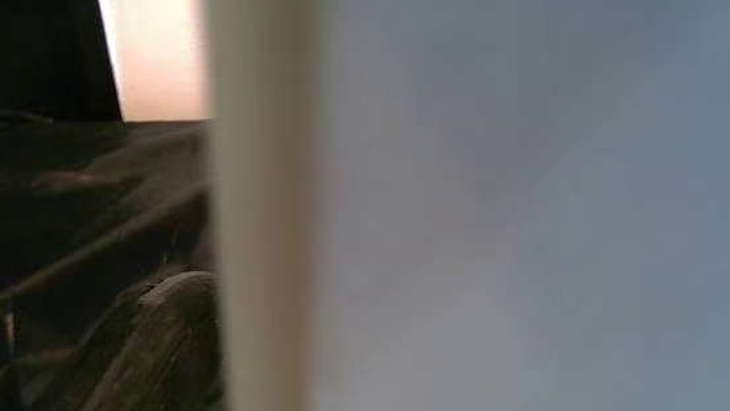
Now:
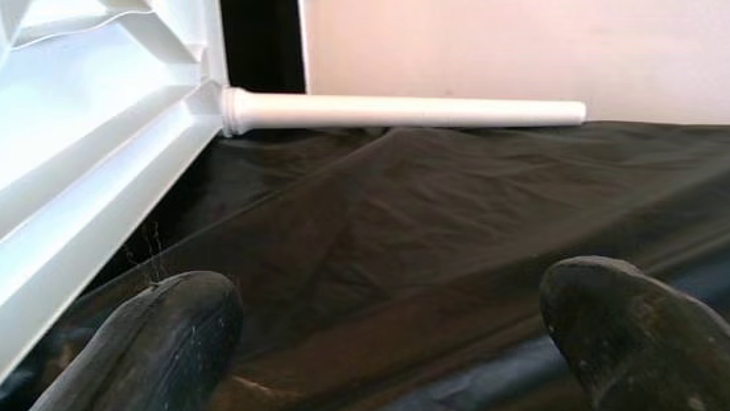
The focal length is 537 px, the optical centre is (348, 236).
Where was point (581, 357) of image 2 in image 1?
on the gripper
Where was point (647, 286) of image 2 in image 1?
on the gripper
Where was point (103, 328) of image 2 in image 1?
on the gripper
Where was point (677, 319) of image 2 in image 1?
on the gripper
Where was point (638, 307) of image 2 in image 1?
on the gripper
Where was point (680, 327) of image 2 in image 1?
on the gripper
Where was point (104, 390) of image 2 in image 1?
on the gripper
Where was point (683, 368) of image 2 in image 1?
on the gripper
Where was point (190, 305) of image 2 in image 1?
on the gripper
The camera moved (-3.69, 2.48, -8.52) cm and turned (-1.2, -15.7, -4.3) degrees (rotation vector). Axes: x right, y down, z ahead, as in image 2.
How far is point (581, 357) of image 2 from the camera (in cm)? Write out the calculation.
In image 1: it moves with the camera, so can't triangulate
Depth ~ 8.8 cm
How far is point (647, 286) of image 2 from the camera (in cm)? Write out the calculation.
In image 1: it moves with the camera, so can't triangulate
Depth ~ 7.8 cm
